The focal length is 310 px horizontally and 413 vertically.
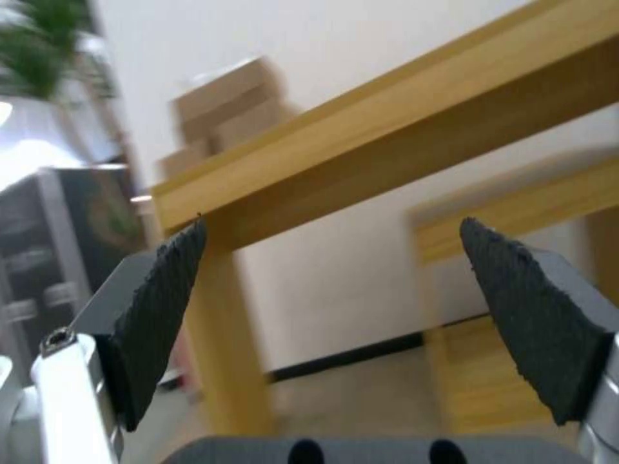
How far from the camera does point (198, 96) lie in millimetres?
811

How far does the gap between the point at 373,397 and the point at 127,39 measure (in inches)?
64.18

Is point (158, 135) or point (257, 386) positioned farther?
point (158, 135)

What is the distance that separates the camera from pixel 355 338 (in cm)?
142.7

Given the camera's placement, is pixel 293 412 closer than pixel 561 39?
No

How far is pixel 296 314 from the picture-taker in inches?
58.12

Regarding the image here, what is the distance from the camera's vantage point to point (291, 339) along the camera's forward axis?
149.7cm

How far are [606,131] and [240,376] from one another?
58.59 inches

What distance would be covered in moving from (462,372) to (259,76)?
0.877 metres

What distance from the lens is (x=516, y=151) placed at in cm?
118.9

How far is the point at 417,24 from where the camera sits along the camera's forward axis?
120.8 cm

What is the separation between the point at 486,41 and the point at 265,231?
79.8cm

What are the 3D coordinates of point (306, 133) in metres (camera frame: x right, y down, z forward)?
(-0.006, -0.175, 0.729)

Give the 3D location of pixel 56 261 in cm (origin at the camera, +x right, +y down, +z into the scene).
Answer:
(-182.6, 15.1, 224.5)

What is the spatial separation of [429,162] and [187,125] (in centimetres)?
73.8

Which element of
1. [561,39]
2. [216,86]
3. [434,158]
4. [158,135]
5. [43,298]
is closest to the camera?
[561,39]

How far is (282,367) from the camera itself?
1.522 meters

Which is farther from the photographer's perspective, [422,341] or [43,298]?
[43,298]

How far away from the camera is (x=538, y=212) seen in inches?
30.36

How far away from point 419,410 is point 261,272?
2.654 ft

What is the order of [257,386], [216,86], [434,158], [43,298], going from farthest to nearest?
[43,298]
[257,386]
[434,158]
[216,86]

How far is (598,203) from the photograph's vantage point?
0.738 meters

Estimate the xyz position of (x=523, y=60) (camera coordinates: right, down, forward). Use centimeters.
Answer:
(43.1, -26.0, 61.9)
